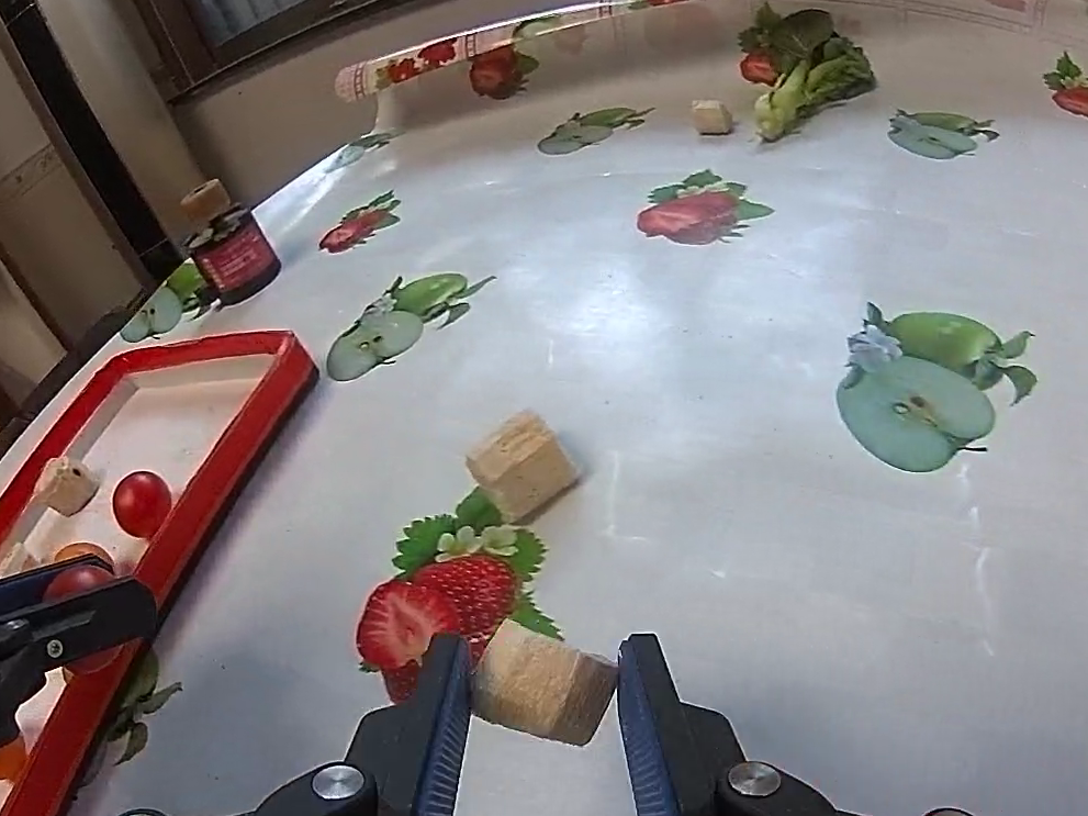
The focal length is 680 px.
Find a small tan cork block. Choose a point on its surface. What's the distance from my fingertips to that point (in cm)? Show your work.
Where the fingertips would meet: pixel (544, 666), depth ≈ 12.9 cm
Small tan cork block: pixel (542, 686), depth ≈ 11.1 cm
Forward = object depth − fingertip depth = 11.1 − 12.9 = -1.8 cm
Right of the fingertips ≈ 0.0 cm
Down from the fingertips ≈ -0.2 cm
Total distance = √(forward² + right² + down²) = √((-1.8)² + 0.0² + (-0.2)²) = 1.8 cm
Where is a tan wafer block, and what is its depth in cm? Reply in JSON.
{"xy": [67, 489], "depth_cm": 33.2}
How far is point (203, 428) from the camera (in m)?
0.349
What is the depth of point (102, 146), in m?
1.463
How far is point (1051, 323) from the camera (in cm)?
22.0
